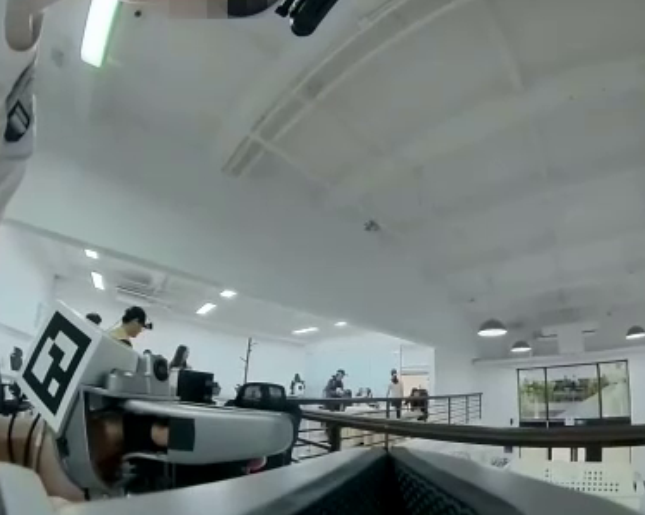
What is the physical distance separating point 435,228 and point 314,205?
1.911 meters

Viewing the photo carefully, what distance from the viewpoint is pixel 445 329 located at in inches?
218.03

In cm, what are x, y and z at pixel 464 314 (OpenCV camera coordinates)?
(380.0, 143.3, 611.9)

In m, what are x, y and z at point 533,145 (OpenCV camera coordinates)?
(2.190, -1.395, 2.245)

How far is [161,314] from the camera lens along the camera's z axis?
637.5cm

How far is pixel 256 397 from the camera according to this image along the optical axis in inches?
60.51

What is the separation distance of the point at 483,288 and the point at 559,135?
4003mm

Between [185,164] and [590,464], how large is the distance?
12.443ft

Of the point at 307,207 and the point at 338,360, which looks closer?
the point at 307,207

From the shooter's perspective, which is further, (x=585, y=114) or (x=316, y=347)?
(x=316, y=347)

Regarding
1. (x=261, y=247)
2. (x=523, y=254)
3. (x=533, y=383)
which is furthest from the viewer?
(x=533, y=383)

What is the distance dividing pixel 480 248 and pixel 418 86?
3.091 metres

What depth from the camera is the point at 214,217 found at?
3.052m

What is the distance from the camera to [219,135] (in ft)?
8.952

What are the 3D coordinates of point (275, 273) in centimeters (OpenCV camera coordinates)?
(-61.0, 19.0, 342.6)

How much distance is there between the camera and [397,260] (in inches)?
185.58

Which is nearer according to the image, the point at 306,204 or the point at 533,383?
the point at 306,204

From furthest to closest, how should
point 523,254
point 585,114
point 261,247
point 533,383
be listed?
point 533,383
point 523,254
point 261,247
point 585,114

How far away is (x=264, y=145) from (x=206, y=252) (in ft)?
4.195

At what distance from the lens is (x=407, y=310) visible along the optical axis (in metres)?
4.824

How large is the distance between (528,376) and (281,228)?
7.440 m

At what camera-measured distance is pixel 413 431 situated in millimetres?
993

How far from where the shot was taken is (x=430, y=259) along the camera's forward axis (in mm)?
4728
